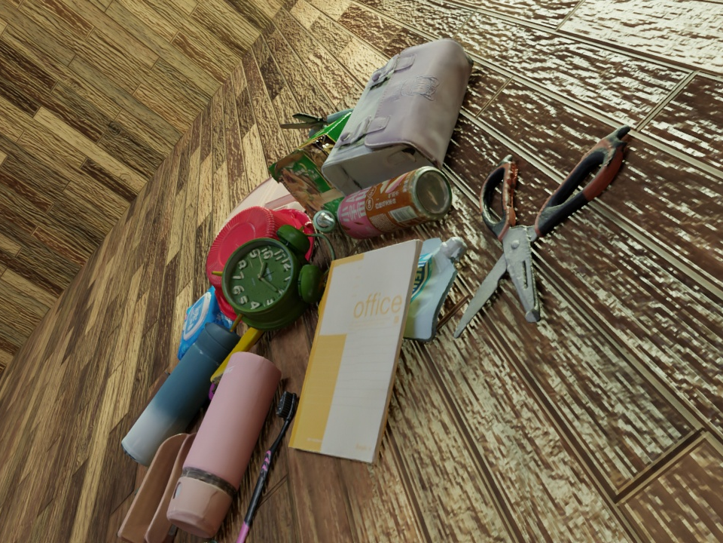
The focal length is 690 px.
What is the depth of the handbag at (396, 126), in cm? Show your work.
Opposite edges: (443, 38), (362, 189)
Real size parallel to the image plane: about 21.2 cm
Size in pixels = sqrt((443 - 362)^2 + (189 - 38)^2) = 171 px
Depth = focal length * real size / size in pixels = 690 * 21.2 / 171 = 85.5 cm
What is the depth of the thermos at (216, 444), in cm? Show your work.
Opposite edges: (261, 355), (187, 532)
Real size parallel to the image plane: about 21.5 cm
Size in pixels = sqrt((261 - 187)^2 + (532 - 355)^2) = 192 px
Depth = focal length * real size / size in pixels = 690 * 21.5 / 192 = 77.3 cm
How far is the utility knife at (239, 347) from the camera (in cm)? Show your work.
Opposite edges: (257, 329), (213, 383)
Real size parallel to the image plane: about 9.0 cm
Size in pixels = sqrt((257 - 213)^2 + (383 - 329)^2) = 70 px
Depth = focal length * real size / size in pixels = 690 * 9.0 / 70 = 88.7 cm
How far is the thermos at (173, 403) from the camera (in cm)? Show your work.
Opposite edges: (230, 330), (135, 461)
Real size parallel to the image plane: about 22.5 cm
Size in pixels = sqrt((230 - 135)^2 + (461 - 330)^2) = 162 px
Depth = focal length * real size / size in pixels = 690 * 22.5 / 162 = 95.8 cm
